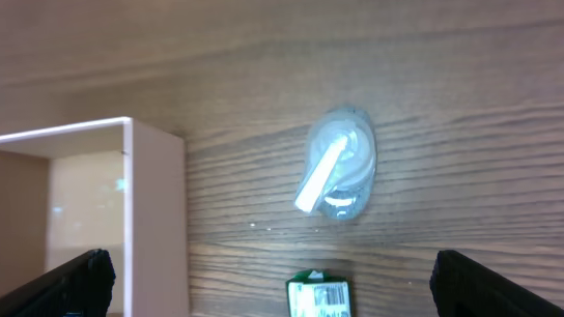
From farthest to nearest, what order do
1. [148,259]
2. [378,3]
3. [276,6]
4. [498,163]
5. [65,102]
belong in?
[65,102]
[276,6]
[378,3]
[498,163]
[148,259]

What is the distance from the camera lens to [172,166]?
0.344 metres

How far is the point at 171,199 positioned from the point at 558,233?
1.135 feet

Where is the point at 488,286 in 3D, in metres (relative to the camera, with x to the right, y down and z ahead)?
(0.044, 0.027, 0.074)

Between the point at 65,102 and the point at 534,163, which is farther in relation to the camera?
the point at 65,102

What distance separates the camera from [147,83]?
0.398 meters

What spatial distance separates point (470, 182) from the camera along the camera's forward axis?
0.311m

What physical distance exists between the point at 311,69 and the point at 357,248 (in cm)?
18.7

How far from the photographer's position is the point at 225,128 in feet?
1.208

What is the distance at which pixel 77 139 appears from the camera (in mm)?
327

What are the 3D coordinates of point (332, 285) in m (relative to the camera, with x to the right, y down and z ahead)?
(0.043, 0.110, 0.298)

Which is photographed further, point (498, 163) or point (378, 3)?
point (378, 3)

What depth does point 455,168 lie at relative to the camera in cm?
31.6

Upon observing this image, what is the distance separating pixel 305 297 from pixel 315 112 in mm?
178

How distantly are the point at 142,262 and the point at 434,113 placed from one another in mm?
296

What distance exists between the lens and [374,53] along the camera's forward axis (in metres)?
0.347

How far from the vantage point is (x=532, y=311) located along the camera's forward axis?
0.209 ft

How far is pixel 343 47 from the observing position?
1.162ft

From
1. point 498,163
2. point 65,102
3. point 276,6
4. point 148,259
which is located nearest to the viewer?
point 148,259

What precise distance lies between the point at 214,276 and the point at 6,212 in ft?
0.759

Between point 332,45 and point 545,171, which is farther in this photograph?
point 332,45

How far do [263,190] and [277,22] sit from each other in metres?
0.189

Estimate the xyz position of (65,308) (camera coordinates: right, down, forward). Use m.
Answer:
(-0.049, 0.034, 0.075)
